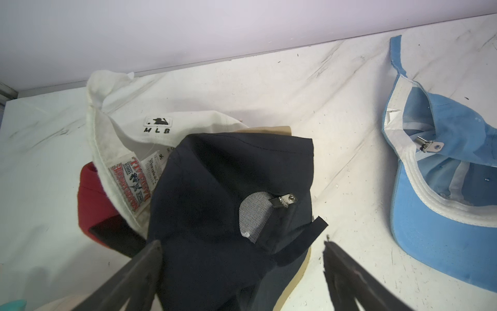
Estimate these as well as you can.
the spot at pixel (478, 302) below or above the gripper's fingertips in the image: below
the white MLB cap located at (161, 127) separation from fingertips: 16 cm
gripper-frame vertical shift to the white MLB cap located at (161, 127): up 2 cm
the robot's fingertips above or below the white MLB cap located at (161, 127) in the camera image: below
